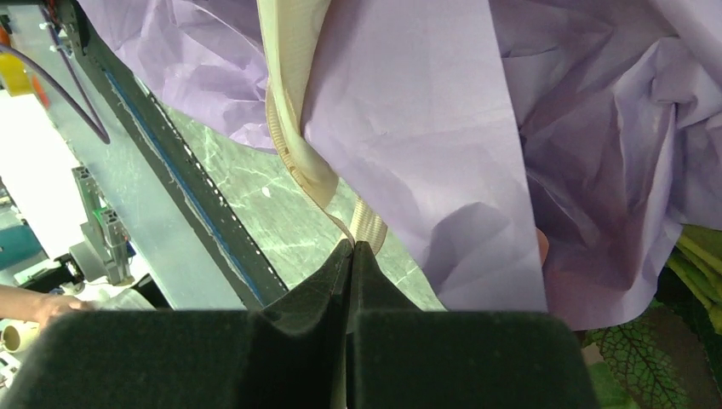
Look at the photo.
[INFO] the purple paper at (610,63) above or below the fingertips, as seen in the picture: above
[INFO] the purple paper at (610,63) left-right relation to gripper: right
